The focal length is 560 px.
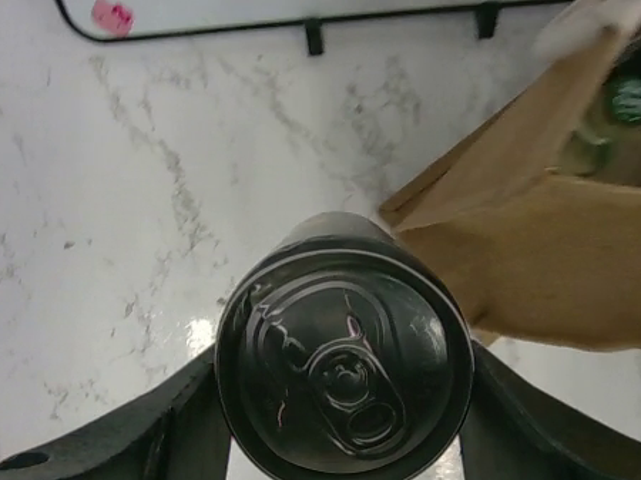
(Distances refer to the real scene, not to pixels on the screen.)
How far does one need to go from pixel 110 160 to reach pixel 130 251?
2.88 inches

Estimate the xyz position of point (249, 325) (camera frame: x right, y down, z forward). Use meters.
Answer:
(-0.015, 0.018, 0.117)

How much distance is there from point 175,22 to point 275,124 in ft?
0.341

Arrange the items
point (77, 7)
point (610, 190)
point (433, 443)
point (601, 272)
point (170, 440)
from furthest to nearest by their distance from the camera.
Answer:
1. point (77, 7)
2. point (601, 272)
3. point (610, 190)
4. point (433, 443)
5. point (170, 440)

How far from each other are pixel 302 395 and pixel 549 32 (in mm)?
252

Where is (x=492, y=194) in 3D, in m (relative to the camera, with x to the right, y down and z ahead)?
(0.070, -0.019, 0.227)

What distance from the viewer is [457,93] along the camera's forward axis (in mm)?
472

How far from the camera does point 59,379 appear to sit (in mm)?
432

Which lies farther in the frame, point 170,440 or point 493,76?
point 493,76

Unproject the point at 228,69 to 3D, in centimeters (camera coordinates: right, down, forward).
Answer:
(-7.3, -13.6, 46.2)

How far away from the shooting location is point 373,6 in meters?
0.444

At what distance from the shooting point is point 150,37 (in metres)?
0.445

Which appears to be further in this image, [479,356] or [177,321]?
[177,321]

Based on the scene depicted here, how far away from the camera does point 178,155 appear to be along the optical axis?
1.488 ft

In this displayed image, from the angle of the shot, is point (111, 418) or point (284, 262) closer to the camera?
point (111, 418)

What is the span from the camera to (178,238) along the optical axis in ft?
1.468

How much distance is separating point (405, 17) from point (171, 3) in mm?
186

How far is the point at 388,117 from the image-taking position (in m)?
0.466

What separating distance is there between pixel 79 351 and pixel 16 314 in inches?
2.15

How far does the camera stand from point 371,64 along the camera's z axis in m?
0.469

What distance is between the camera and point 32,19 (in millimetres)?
457

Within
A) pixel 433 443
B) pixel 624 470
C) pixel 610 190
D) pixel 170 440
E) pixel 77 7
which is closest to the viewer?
pixel 624 470

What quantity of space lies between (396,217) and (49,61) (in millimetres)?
297
